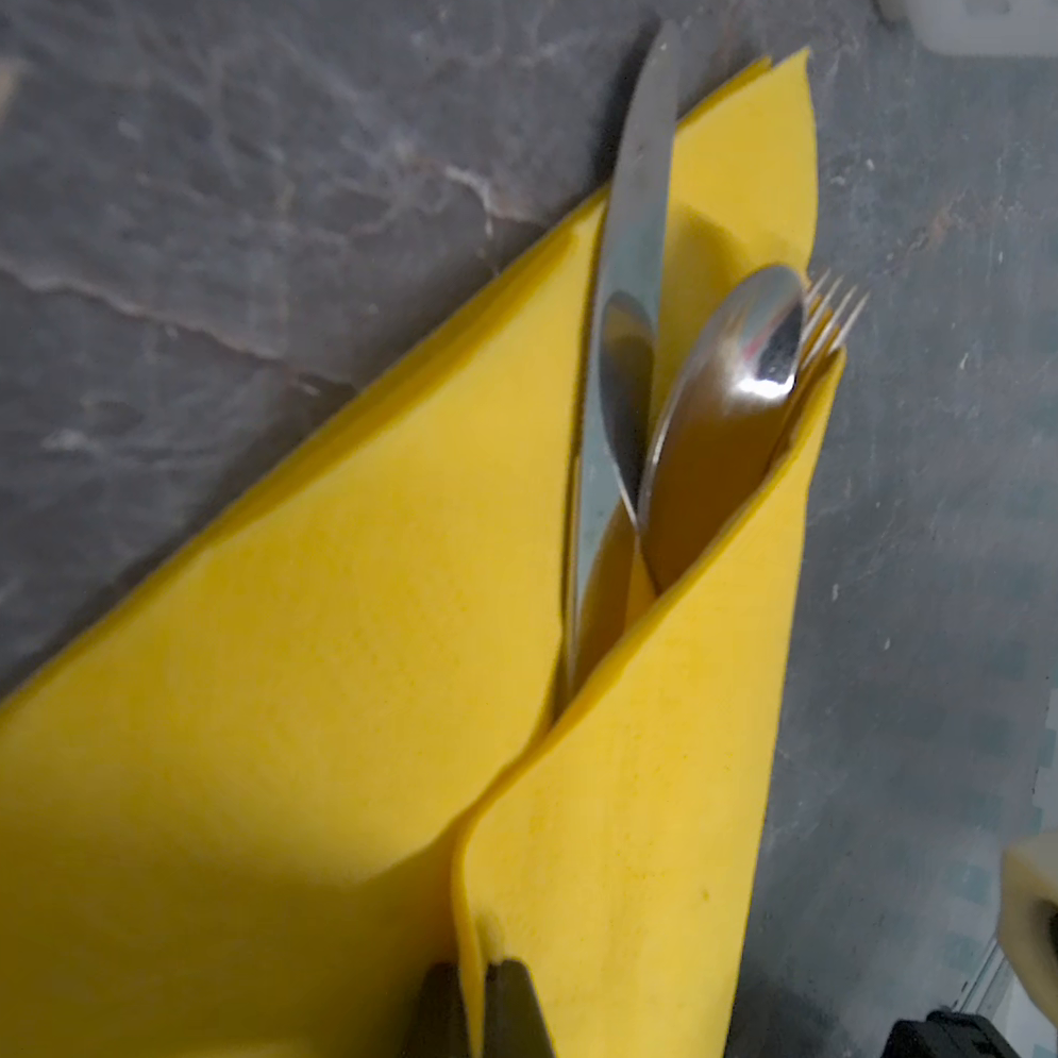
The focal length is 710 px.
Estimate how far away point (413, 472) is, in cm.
7.7
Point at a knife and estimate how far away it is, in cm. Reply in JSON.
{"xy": [634, 223], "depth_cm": 9.9}
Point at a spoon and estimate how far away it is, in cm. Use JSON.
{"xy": [726, 404], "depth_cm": 11.2}
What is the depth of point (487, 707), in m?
0.091
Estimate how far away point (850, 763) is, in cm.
21.0
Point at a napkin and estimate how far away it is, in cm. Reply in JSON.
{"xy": [46, 1029], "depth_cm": 6.0}
